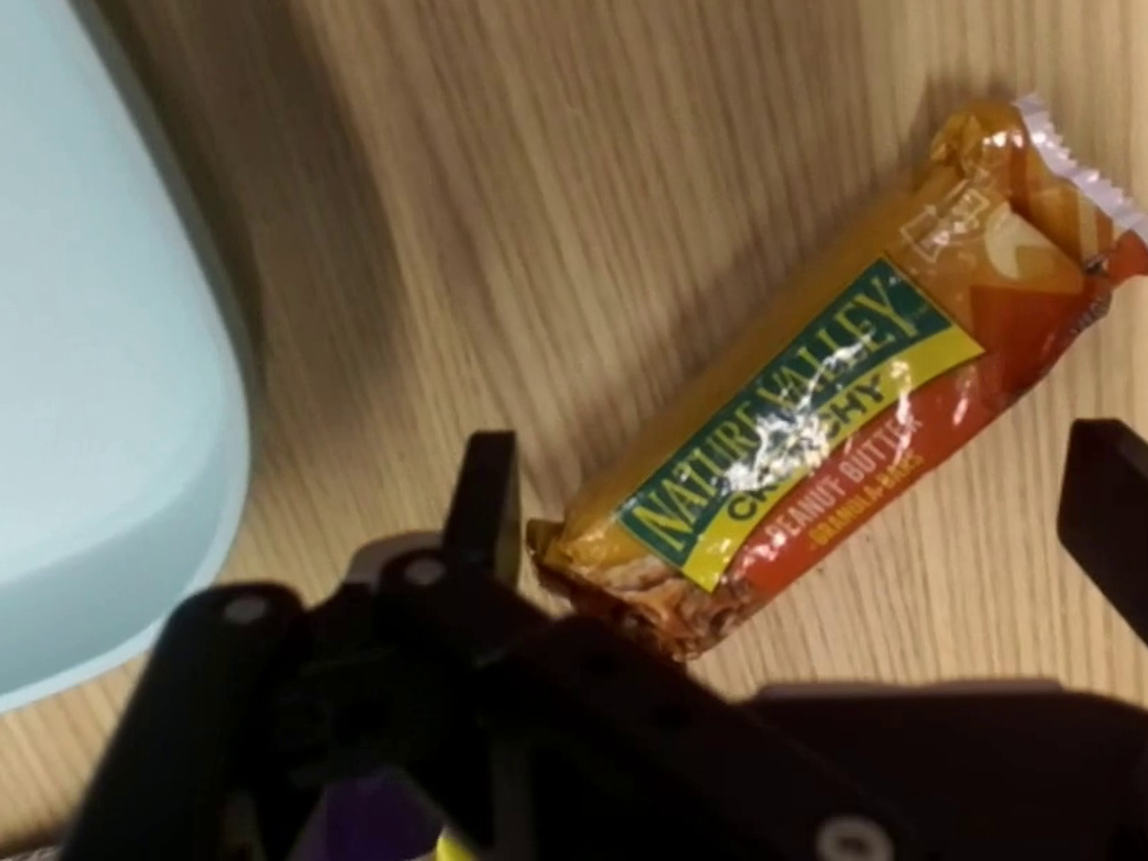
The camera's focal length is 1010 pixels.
### Does the granola bar stretch wider than 2 inches?
(a) Yes (b) No
b

### Longest visible extent of the granola bar?
(a) 2.8 inches (b) 4.7 inches
b

### Tell me the distance from the viewpoint to the granola bar.
(a) 3.5 inches (b) 6.9 inches
b

